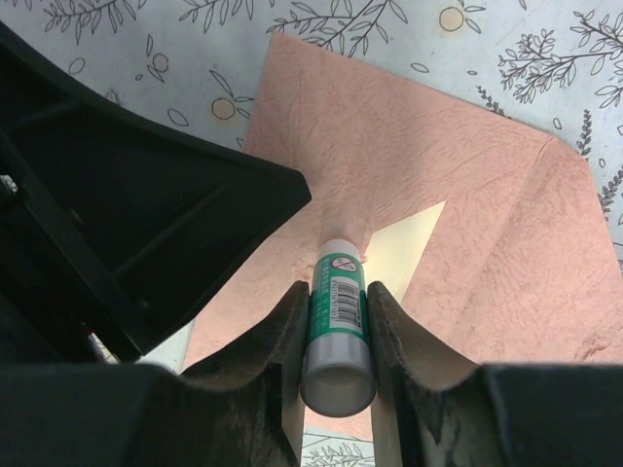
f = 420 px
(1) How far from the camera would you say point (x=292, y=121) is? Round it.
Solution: Approximately 16 cm.
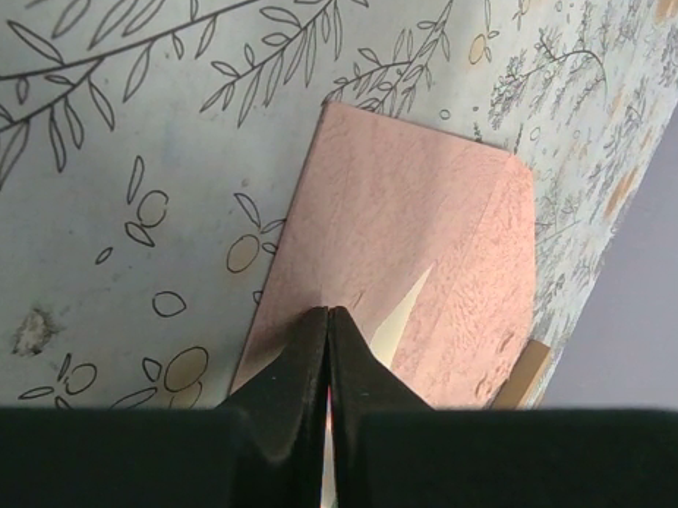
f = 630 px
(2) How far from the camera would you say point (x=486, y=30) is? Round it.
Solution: Approximately 16 cm.
